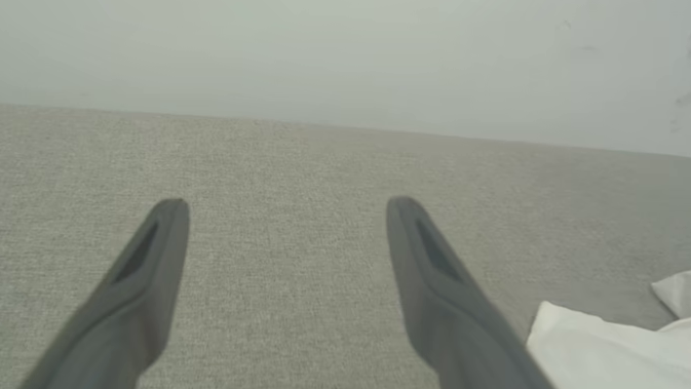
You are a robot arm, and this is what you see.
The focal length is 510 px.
Could you estimate how far the spot at pixel 169,15 is from the camera, in cm? Roughly is fine.
=> 53 centimeters
What is the depth value of the spot at pixel 628,189, in cm? Roughly is fine.
=> 48 centimeters
What's the depth of the spot at pixel 239,326 in this frame, in cm? Roughly is fine.
=> 25 centimeters
